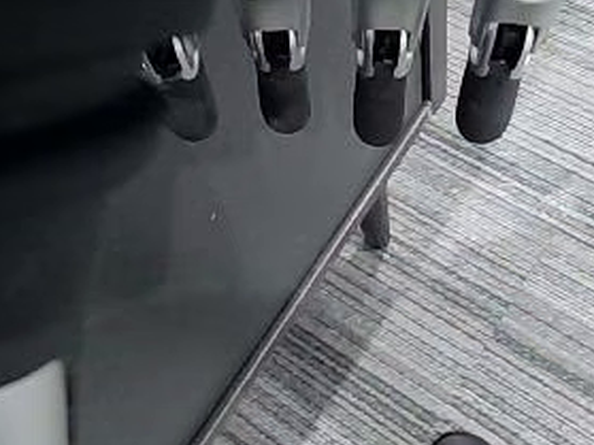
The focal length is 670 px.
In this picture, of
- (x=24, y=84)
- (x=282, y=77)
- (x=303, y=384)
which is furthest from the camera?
(x=303, y=384)

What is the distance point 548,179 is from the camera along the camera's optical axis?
63.0 centimetres

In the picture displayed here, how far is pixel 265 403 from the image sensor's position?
611 mm

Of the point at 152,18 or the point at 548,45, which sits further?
the point at 548,45

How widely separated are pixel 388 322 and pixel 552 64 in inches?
12.07

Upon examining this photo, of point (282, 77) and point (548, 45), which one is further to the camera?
point (548, 45)

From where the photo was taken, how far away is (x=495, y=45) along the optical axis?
152mm

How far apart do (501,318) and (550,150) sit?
173mm

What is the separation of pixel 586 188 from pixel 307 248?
374 millimetres

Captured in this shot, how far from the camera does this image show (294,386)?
610 mm

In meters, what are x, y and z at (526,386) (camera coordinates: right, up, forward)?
(0.198, -0.141, 0.563)

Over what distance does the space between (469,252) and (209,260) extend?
0.404m

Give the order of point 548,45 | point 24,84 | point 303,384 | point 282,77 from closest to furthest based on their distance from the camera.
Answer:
point 24,84 < point 282,77 < point 303,384 < point 548,45

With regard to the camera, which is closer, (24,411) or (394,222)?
(24,411)

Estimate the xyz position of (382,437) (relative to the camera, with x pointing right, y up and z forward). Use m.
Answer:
(0.075, -0.189, 0.575)

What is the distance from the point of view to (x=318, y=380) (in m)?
0.607

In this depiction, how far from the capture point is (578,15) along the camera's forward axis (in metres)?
0.690

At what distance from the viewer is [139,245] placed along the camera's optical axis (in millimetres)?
222

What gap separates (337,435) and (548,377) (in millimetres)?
190

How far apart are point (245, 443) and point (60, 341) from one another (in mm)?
555

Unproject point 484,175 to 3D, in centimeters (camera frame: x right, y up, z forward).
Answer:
(18.0, 4.5, 64.6)

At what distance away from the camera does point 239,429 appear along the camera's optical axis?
607 millimetres

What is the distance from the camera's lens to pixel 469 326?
0.593 metres
